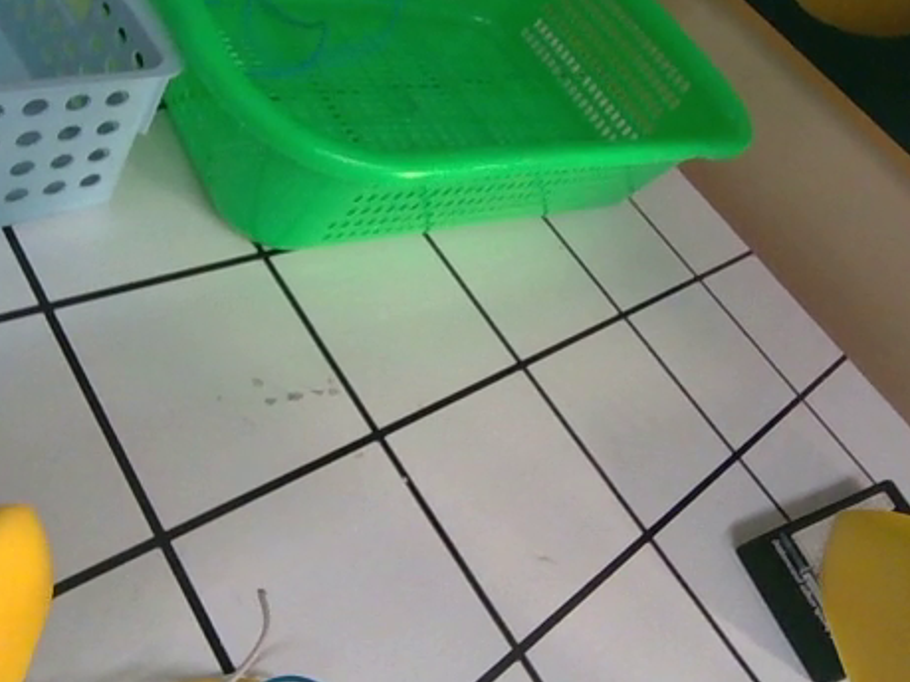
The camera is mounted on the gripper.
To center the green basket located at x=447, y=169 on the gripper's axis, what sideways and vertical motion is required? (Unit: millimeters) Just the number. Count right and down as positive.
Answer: [7, 32]
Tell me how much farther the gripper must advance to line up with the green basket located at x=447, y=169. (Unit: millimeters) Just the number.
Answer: 222
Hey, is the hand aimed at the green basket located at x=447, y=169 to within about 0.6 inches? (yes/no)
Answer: No
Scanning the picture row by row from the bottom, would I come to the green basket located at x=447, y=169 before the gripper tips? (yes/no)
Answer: No
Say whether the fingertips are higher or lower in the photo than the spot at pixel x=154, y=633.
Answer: Higher
